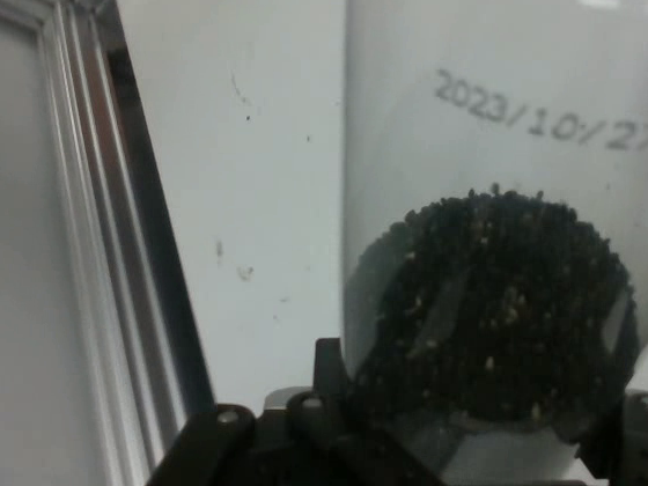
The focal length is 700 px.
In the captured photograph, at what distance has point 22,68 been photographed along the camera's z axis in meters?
0.83

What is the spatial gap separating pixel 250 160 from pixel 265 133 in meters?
0.02

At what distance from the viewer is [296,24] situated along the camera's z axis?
19.37 inches

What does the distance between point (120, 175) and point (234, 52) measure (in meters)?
0.28

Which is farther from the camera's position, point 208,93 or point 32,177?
point 32,177

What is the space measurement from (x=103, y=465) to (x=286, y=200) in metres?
0.28

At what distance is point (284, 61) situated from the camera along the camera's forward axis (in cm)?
49.3

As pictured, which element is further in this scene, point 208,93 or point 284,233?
point 208,93

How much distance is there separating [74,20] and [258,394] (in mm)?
632

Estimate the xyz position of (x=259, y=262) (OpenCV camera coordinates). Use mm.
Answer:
(-43, 13, 464)

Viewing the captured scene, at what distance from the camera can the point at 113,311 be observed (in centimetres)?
64.8

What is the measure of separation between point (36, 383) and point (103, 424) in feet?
0.25

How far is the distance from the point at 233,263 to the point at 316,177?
0.09 m

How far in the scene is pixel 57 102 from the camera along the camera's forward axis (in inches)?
31.88

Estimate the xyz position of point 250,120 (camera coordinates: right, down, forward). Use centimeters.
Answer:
(-5.3, -8.8, 50.5)

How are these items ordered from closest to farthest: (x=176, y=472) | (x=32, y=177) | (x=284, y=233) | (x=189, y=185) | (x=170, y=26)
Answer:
(x=176, y=472) < (x=284, y=233) < (x=189, y=185) < (x=170, y=26) < (x=32, y=177)

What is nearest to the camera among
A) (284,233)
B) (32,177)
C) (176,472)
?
(176,472)

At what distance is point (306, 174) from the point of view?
45.1cm

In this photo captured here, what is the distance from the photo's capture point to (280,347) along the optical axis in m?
0.43

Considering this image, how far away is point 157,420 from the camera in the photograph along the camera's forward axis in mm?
574

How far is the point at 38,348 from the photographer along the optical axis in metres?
0.63

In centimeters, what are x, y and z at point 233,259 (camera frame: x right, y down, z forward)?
(-6.3, 1.2, 48.4)

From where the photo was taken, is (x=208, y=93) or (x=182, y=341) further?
(x=182, y=341)
